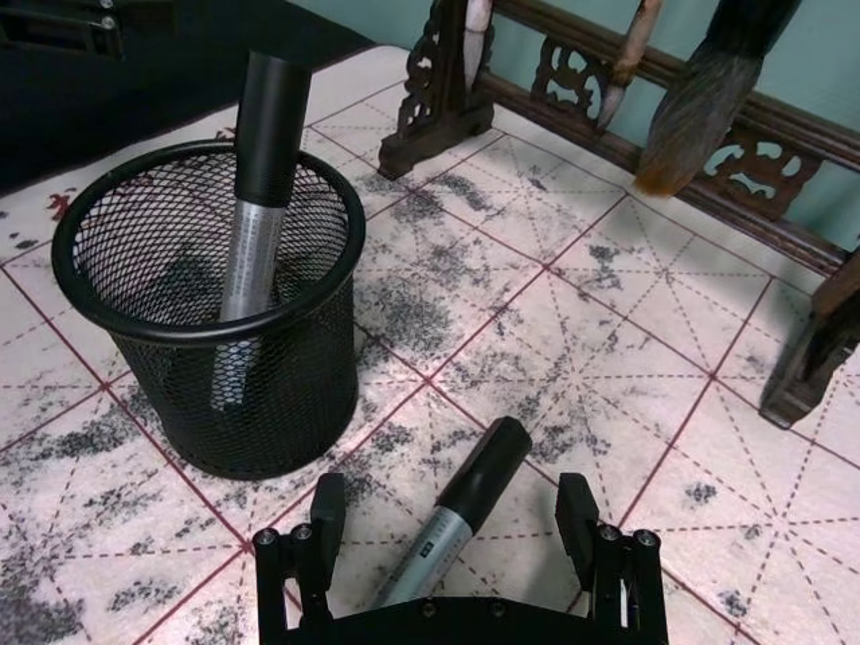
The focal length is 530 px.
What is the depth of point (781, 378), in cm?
25.3
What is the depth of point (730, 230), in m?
0.33
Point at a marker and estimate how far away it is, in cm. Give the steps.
Location: (470, 496)
Opposite edges: (435, 507), (474, 533)
Size in the image = √((474 − 435)² + (533 − 507)²) = 47 px
Actual size ≈ 1.7 cm
Distance from the camera = focal length × actual size / size in the image = 530 × 1.7 / 47 = 19.2 cm
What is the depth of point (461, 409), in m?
0.23
